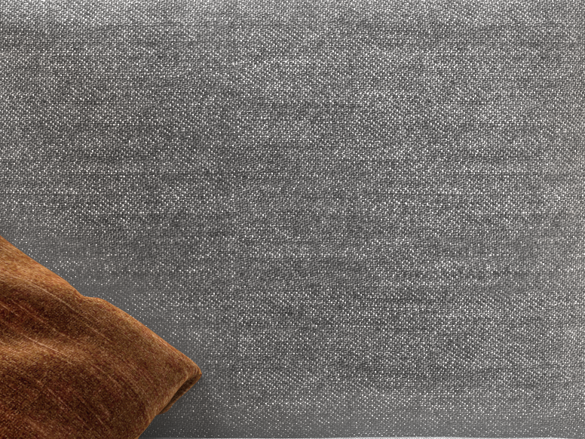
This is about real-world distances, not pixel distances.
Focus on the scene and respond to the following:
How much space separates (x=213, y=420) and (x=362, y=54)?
2.28ft

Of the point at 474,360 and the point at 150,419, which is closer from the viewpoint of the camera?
the point at 150,419

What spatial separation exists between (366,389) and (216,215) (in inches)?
15.9

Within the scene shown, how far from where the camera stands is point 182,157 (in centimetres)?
116

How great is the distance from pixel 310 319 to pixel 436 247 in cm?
25

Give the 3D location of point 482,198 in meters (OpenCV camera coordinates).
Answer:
(0.33, -0.04, 1.15)

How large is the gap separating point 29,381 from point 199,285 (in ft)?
1.09

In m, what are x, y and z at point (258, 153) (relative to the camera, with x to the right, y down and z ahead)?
(-0.06, -0.11, 1.16)

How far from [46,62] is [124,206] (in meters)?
0.28

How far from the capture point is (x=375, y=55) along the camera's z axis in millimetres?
1157

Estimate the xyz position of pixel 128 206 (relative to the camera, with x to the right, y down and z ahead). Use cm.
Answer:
(-28, -2, 116)

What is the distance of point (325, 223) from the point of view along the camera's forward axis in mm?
1161

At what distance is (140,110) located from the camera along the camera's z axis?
3.80 ft

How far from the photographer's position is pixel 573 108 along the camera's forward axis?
115cm

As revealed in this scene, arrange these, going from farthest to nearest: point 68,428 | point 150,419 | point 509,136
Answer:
point 509,136
point 150,419
point 68,428

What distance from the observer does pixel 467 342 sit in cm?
116

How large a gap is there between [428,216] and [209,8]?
0.53 metres

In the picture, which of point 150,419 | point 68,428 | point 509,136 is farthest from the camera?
point 509,136

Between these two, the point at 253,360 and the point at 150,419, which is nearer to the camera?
the point at 150,419

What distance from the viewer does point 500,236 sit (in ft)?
3.76

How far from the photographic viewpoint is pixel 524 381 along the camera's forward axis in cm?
116

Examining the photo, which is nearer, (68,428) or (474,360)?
(68,428)

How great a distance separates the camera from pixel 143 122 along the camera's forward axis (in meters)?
1.16
